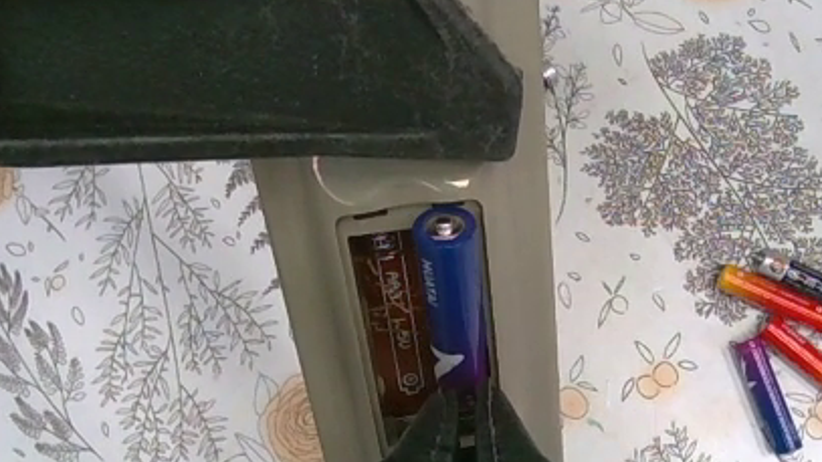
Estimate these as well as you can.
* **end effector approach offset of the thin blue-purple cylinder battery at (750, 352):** 91 millimetres.
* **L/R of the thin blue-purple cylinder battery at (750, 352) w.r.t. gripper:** Right.
